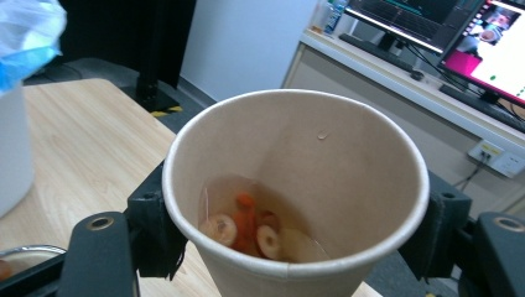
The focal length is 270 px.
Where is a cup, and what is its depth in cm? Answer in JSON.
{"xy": [303, 140], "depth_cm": 11.9}
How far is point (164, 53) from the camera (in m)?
1.57
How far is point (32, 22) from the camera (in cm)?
23.2
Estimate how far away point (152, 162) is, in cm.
47.4
